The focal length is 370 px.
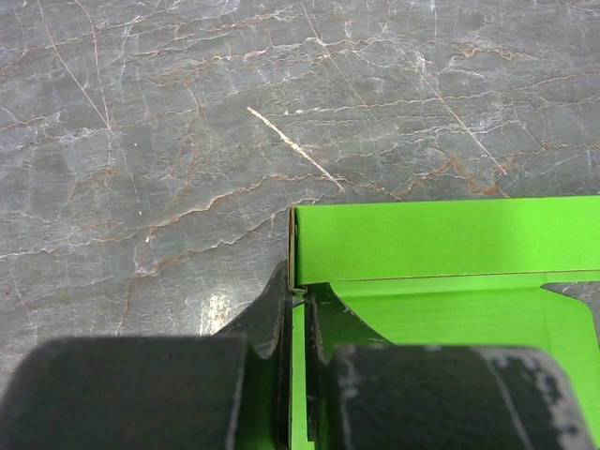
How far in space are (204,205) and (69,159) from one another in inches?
2.99

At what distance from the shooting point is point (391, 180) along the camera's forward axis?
19.4 cm

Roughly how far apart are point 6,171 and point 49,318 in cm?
8.1

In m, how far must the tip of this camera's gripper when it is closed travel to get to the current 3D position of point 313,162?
0.070

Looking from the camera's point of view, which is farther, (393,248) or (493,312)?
(493,312)

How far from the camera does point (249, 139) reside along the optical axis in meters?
0.196

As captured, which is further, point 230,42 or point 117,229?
point 230,42

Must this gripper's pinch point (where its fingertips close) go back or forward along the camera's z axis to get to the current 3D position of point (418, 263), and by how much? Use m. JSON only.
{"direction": "back", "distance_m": 0.046}

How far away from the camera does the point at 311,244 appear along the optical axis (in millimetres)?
104

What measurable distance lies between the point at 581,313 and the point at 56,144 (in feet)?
0.927

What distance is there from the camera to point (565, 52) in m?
0.214

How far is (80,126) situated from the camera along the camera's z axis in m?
0.195

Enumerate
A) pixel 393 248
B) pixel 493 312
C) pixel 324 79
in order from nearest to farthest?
pixel 393 248 < pixel 493 312 < pixel 324 79

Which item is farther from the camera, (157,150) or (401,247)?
(157,150)

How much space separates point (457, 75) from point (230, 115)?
0.130m

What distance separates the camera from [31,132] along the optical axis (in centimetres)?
19.3

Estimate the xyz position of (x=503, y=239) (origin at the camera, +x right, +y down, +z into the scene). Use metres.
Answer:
(0.057, 0.004, 0.105)

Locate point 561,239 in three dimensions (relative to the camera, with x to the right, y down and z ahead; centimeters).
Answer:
(7.4, 0.4, 10.5)

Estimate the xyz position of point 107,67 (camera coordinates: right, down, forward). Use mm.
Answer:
(-110, -88, 202)

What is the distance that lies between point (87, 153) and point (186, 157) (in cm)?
5.2

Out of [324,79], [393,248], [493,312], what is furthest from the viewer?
[324,79]

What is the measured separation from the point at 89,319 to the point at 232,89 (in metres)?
0.138

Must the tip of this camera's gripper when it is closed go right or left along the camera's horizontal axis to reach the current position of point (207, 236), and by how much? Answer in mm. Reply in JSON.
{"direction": "left", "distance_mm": 47}

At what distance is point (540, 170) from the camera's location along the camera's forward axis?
198mm

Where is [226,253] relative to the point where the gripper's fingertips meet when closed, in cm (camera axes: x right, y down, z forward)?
(-3.7, -0.6, 3.4)

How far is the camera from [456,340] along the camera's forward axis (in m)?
0.175

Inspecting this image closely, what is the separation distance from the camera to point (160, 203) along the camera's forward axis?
0.187m
